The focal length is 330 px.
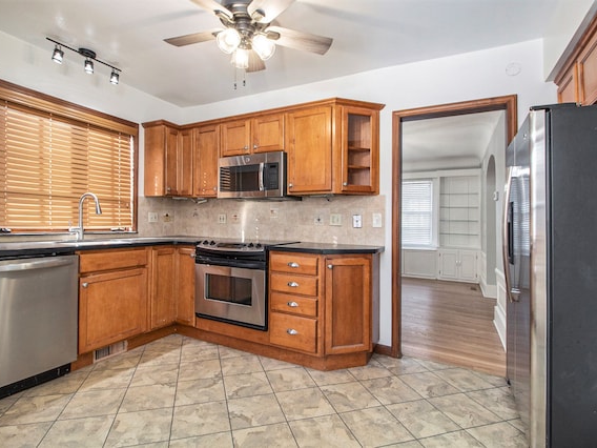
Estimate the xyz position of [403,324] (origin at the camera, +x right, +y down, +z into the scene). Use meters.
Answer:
(1.17, 1.13, 3.70)

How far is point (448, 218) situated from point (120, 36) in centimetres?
630

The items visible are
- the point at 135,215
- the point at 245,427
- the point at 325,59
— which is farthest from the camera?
the point at 135,215

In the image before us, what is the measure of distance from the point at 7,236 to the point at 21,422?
4.53ft

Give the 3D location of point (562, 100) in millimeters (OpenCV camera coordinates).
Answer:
(1796, -841, 2282)

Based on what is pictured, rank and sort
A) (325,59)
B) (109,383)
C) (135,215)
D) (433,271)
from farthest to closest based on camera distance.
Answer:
(433,271), (135,215), (325,59), (109,383)

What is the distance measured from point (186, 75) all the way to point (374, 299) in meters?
2.71

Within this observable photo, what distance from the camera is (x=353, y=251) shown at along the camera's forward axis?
2584 millimetres

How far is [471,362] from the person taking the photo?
2.72 m

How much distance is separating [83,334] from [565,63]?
3809 mm

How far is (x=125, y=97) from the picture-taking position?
334cm

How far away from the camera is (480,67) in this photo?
2.67m

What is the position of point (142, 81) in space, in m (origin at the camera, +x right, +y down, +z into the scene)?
(-1.59, -1.45, 3.25)

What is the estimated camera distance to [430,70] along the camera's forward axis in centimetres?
283

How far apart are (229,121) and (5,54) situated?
1799mm

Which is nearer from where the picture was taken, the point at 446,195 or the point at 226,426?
the point at 226,426

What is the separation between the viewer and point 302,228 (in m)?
3.34

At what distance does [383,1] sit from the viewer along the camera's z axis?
6.82 feet

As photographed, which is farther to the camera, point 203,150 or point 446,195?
point 446,195

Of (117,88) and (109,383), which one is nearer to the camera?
(109,383)

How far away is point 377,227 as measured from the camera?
2.99 meters

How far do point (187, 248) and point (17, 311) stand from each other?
4.52ft

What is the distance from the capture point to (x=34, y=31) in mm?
2372
